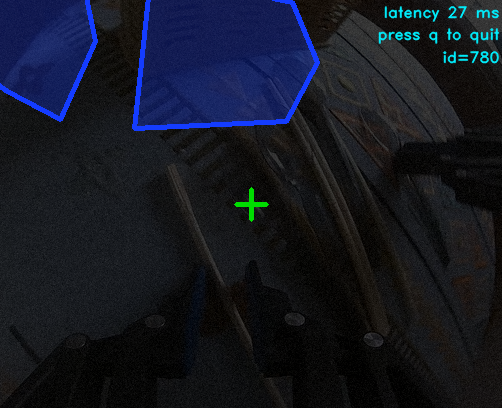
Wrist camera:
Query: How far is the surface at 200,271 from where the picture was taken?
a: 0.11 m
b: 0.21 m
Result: a
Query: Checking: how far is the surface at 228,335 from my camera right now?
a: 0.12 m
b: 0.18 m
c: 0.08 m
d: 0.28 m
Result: a
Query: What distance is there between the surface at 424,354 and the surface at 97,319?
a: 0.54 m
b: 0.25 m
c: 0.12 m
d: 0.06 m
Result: b
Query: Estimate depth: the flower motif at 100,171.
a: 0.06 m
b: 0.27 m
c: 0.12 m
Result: c
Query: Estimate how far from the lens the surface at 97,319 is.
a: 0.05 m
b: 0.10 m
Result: b
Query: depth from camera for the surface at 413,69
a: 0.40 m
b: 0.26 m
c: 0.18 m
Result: b
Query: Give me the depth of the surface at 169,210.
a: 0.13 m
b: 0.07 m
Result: a
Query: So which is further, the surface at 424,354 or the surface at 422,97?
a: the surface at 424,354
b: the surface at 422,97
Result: b
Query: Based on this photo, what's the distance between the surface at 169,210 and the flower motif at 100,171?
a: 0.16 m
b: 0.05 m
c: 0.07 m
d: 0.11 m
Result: b
